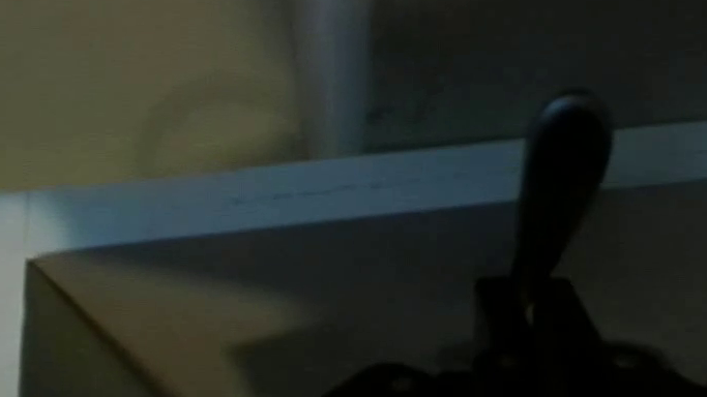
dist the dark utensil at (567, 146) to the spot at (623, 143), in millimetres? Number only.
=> 41
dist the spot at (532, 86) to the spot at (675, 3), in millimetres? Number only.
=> 26
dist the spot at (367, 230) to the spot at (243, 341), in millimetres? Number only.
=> 62
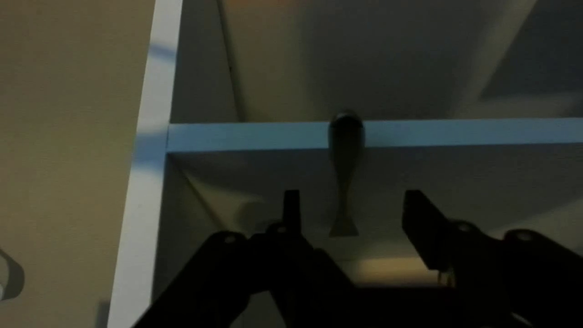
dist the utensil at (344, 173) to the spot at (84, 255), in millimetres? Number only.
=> 472
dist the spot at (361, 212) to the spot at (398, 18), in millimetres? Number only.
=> 202
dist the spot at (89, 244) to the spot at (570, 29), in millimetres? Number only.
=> 635
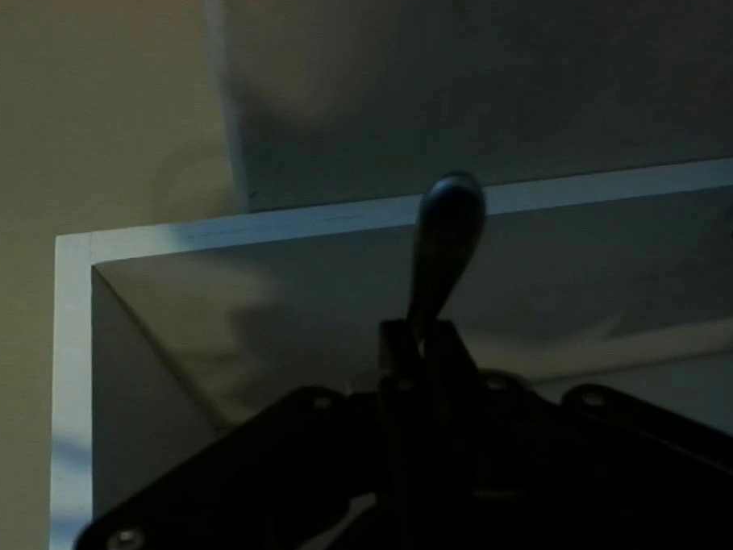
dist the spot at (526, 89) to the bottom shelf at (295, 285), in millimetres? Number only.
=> 127
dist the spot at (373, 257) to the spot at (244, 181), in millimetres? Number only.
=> 71
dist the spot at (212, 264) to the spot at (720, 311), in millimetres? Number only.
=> 402
